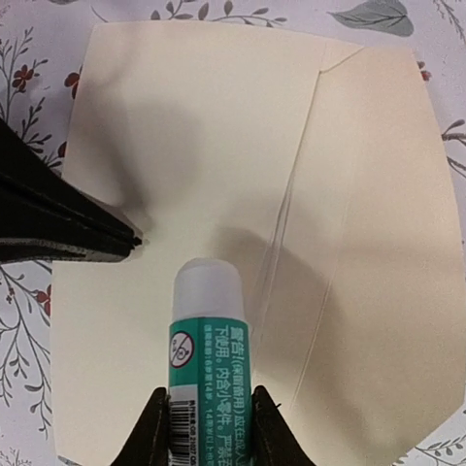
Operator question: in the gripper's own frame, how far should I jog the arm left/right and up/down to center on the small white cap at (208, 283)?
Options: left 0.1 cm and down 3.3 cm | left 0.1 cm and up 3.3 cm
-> left 0.1 cm and up 3.3 cm
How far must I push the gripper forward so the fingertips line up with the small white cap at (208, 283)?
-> 1.7 cm
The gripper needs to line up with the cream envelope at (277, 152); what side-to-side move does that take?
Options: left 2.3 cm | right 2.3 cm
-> right 2.3 cm
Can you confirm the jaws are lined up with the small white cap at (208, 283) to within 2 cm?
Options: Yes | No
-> No
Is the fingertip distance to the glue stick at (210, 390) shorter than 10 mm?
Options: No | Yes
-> No
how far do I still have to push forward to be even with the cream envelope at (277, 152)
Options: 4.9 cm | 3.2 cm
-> 4.9 cm
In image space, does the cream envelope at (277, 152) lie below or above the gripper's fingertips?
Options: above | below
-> above
